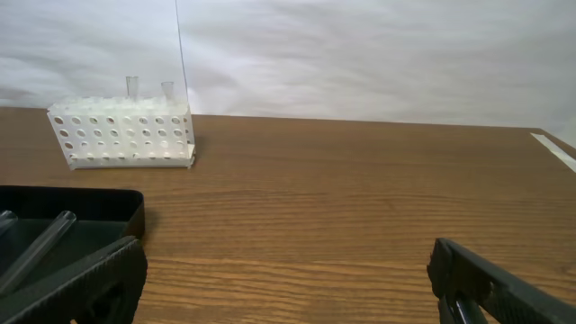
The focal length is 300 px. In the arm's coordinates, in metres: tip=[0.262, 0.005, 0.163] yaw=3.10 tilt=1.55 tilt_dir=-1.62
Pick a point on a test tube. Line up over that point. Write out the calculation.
Test tube: at (29, 259)
Spot straight below the gripper: below the picture
Offset right in the picture ≈ -0.246 m
Offset up in the picture ≈ 0.127 m
Picture right, in the arm's axes = (cos(yaw), sin(yaw)) = (cos(3.10), sin(3.10)) = (-0.999, 0.042)
Picture up, in the arm's axes = (-sin(yaw), cos(yaw)) = (-0.042, -0.999)
Move = offset right × picture right + offset up × picture up = -0.246 × (-0.999, 0.042) + 0.127 × (-0.042, -0.999) = (0.240, -0.137) m
Goal = tip + move = (0.262, 0.005) + (0.240, -0.137) = (0.502, -0.132) m
Length of the move = √(0.240² + (-0.137)²) = 0.276 m
Already lined up (within 0.02 m)? 0.276 ≥ 0.02, so no
